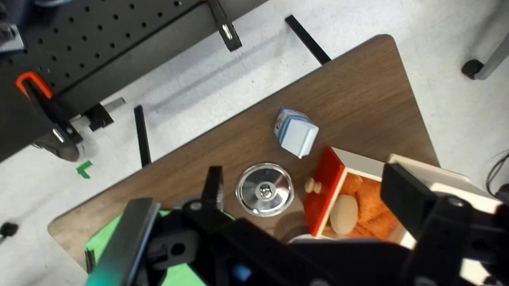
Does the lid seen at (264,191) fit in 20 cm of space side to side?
Yep.
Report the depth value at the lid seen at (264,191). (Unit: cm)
48.4 cm.
